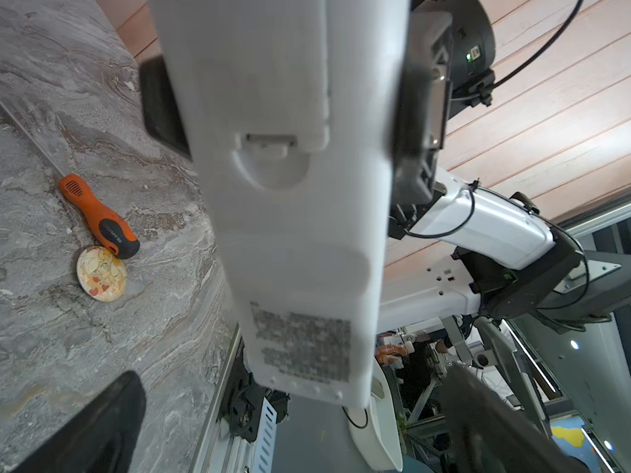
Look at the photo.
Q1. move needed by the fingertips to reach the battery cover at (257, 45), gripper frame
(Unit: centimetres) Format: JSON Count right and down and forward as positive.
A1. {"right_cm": -0.5, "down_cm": -8.8, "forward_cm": -0.4}

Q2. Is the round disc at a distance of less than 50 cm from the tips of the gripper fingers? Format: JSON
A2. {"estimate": true}

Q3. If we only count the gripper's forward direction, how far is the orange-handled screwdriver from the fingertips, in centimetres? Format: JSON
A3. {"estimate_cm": 22.8}

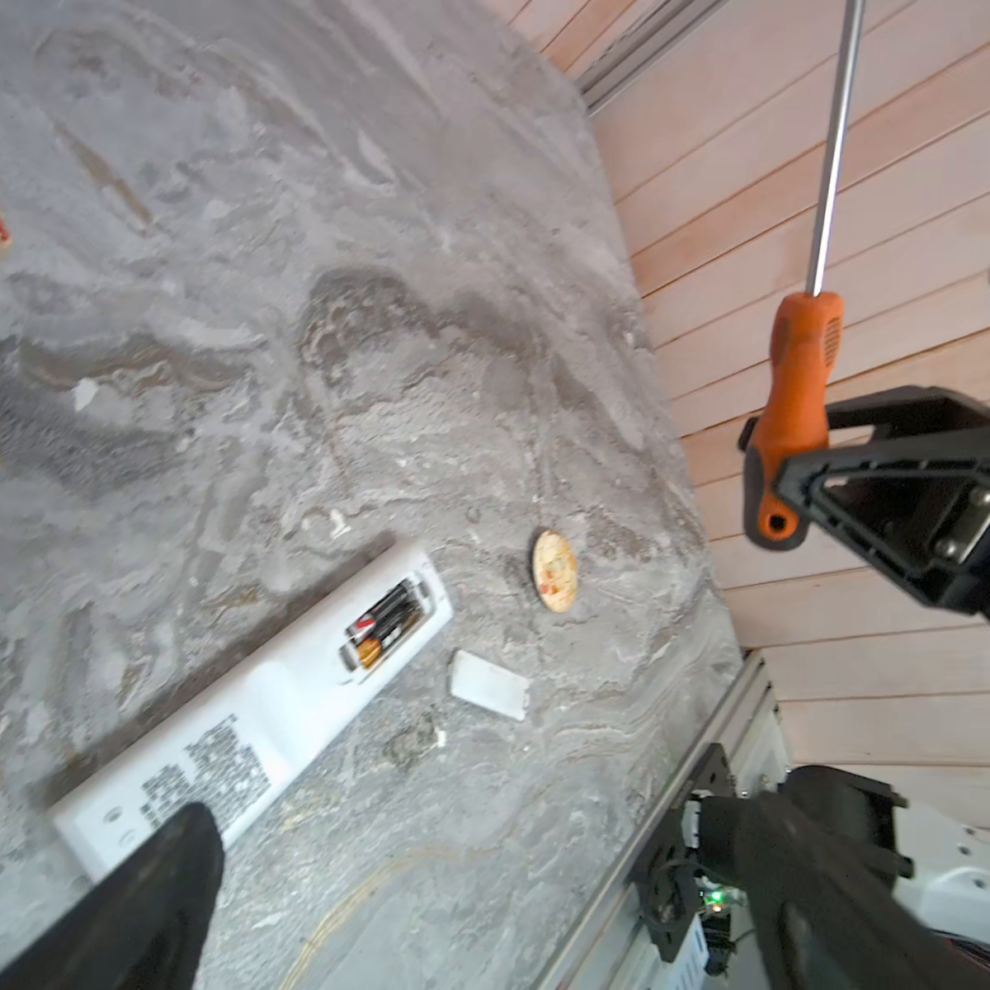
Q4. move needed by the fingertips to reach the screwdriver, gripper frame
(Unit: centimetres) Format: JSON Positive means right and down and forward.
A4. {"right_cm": 12.5, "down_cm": -2.7, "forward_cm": 14.5}

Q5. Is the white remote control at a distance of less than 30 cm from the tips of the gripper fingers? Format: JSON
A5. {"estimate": true}

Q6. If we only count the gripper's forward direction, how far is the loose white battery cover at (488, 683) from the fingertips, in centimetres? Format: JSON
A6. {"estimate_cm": 19.3}

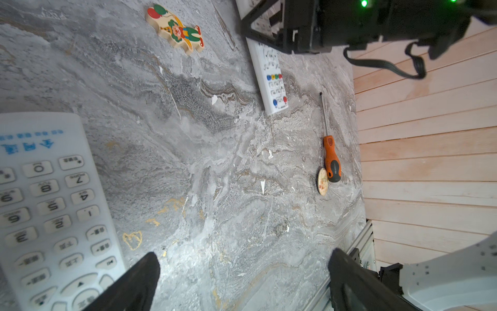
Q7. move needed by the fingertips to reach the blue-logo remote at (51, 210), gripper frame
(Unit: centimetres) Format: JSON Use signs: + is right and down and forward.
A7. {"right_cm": -11.0, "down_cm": -1.8, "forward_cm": 1.8}

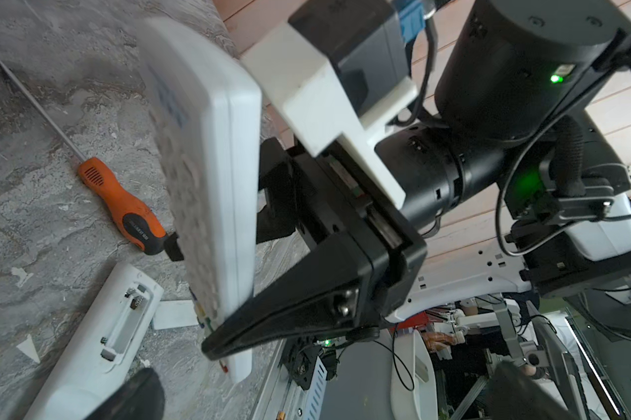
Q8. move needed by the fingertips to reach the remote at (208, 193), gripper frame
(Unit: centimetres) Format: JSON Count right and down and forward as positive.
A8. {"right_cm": -3.3, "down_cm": -4.3, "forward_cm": 2.7}

